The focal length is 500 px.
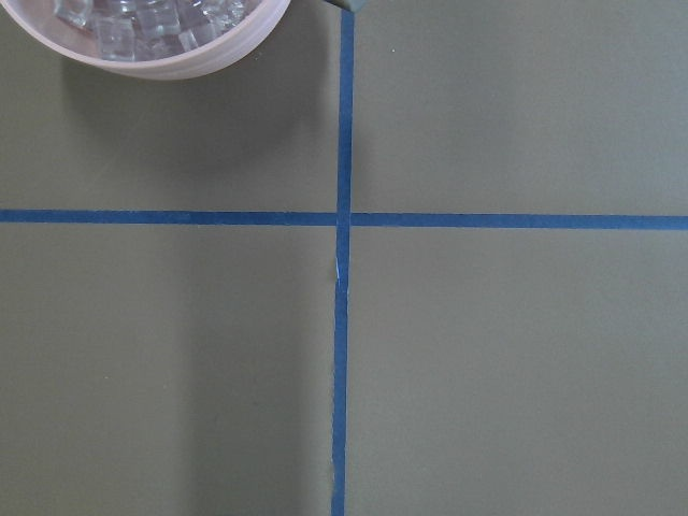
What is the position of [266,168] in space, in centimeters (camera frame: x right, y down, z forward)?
(-5.9, -6.6, 37.1)

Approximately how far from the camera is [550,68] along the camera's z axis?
36.1 centimetres

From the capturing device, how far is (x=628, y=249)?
35.8 centimetres

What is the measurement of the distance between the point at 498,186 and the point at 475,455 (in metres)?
0.197

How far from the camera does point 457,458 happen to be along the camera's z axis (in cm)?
36.3

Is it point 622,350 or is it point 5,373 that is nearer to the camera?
point 622,350

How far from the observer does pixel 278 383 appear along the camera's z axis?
370 millimetres

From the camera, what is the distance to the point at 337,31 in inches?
14.53

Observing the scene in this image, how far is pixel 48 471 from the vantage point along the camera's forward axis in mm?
380

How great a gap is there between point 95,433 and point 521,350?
0.326 m

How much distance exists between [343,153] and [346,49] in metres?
0.077

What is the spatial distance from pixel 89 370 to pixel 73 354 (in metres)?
0.018

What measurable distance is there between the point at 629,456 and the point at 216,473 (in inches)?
11.90

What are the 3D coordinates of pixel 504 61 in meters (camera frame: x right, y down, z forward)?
(0.116, -0.142, 0.362)

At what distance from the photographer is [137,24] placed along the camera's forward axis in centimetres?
32.7

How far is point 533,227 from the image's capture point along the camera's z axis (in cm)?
36.1

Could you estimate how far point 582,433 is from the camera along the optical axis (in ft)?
1.178

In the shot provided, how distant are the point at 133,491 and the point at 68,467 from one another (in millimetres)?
54

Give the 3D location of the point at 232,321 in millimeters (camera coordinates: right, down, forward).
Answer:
(-84, 49, 372)
